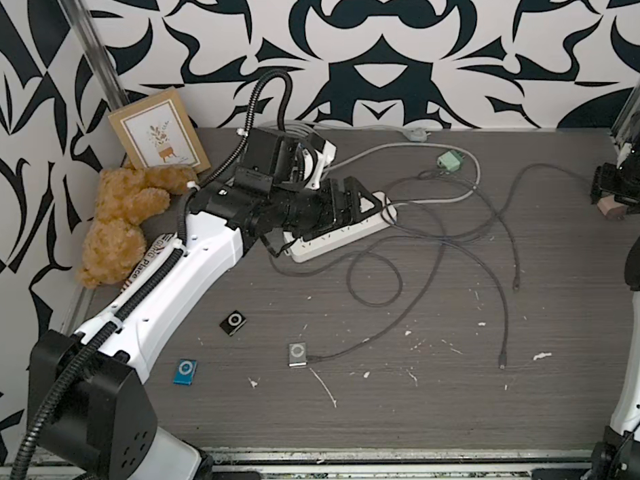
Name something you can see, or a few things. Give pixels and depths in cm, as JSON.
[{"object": "dark usb cable yellow charger", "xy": [448, 240], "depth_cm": 103.0}, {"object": "black mp3 player", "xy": [234, 321], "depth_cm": 92.1}, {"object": "framed plant picture", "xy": [156, 131], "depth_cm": 107.0}, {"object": "tan teddy bear", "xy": [127, 197], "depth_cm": 99.0}, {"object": "blue mp3 player", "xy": [185, 370], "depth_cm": 86.5}]
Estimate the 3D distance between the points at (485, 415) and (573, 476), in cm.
14.7
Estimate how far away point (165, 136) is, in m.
1.080
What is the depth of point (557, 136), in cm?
125.1
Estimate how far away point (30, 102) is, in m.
0.885
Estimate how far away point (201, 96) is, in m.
1.191
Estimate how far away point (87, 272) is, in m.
0.948
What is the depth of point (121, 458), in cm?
43.7
